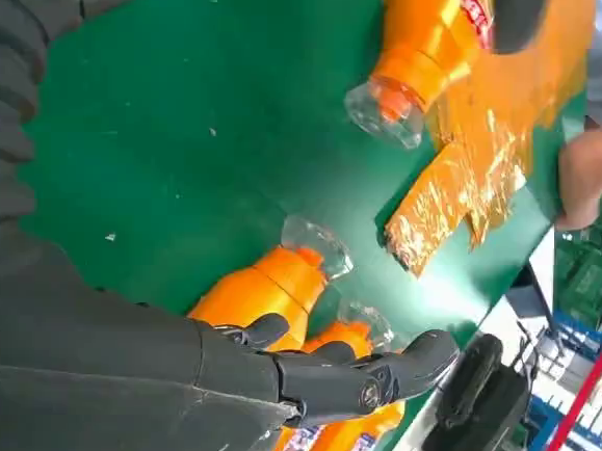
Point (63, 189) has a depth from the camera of 24 cm.
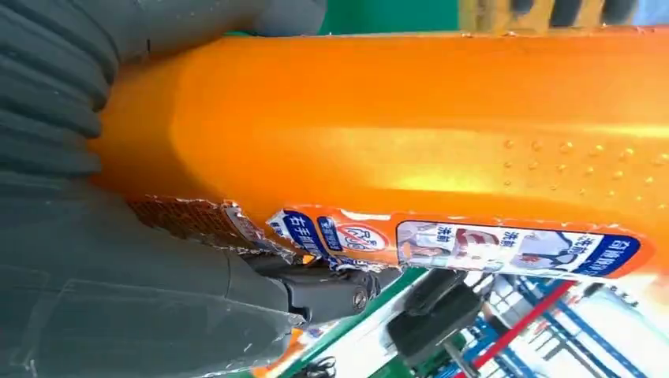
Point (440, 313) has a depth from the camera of 86 cm.
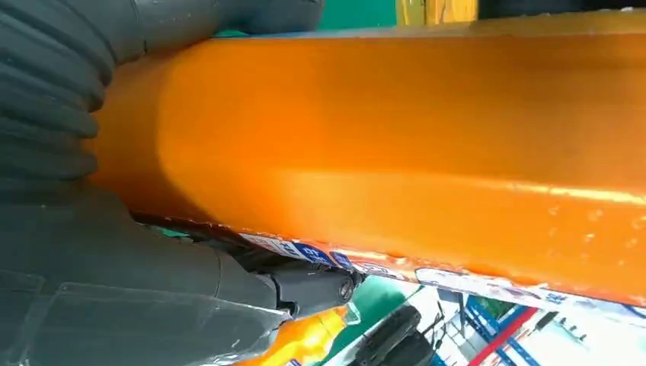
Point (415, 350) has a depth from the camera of 84 cm.
